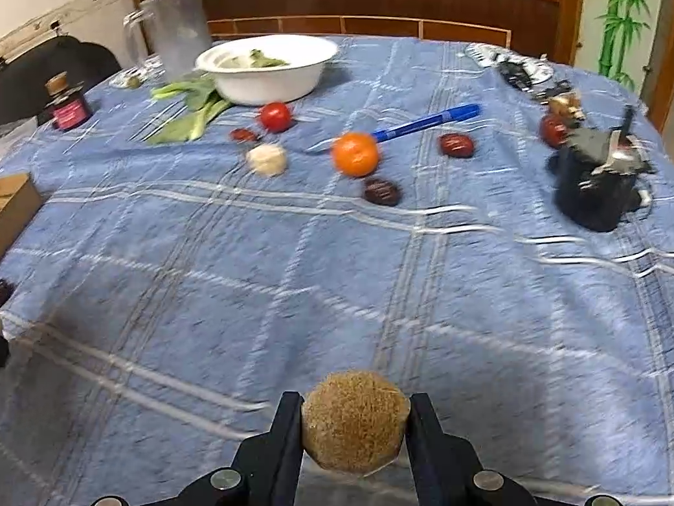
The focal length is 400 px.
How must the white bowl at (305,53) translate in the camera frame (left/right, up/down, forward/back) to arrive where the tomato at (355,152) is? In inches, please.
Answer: Right: 2.2 in; down: 7.1 in; back: 5.0 in.
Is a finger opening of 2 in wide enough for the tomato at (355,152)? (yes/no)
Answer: Yes.
